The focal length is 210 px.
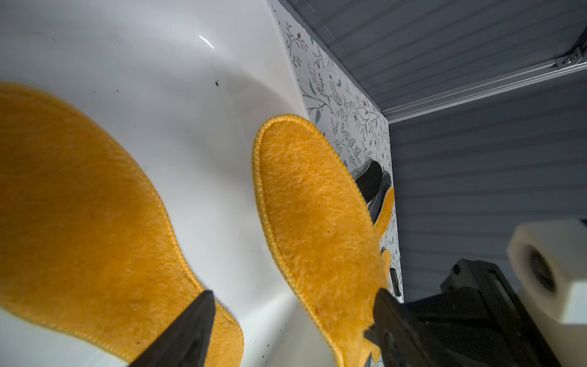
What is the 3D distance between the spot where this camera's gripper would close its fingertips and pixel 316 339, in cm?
16.6

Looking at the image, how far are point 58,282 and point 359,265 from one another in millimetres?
170

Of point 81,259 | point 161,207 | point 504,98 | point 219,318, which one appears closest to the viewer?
point 81,259

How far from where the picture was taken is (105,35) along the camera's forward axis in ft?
0.447

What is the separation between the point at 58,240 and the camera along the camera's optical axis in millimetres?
109

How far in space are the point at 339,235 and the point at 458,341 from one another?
84 mm

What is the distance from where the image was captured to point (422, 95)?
672 mm

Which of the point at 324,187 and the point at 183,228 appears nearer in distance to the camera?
the point at 324,187

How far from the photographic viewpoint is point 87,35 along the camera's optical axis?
130 mm

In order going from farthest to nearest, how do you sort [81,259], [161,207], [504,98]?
[504,98] → [161,207] → [81,259]

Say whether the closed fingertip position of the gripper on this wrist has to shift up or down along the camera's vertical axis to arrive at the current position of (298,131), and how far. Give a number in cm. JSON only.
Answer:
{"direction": "up", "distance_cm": 8.3}

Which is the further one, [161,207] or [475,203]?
[475,203]

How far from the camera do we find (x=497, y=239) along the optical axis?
574 mm

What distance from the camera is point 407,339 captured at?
68mm

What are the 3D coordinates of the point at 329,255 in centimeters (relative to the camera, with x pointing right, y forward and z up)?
(2.3, 12.8, -4.2)

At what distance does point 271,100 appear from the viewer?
0.197 meters

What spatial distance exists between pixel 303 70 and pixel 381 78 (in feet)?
1.139

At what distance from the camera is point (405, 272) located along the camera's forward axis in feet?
2.317

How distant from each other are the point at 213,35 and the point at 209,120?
70mm

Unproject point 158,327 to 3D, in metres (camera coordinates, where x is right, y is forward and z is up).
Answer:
(-0.091, 0.139, -0.091)

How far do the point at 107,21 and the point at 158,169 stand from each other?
9.4 centimetres

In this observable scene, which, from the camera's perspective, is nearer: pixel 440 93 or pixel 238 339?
pixel 238 339

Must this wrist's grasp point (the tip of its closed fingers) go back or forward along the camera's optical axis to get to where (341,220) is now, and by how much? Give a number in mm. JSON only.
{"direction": "forward", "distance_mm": 41}

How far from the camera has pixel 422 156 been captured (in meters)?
0.701

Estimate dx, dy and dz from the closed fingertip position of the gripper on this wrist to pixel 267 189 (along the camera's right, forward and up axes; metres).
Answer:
(-0.015, 0.025, 0.047)

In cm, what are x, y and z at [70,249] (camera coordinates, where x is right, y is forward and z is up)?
(-12.1, 11.2, -3.3)

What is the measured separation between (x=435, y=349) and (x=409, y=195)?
2.458ft
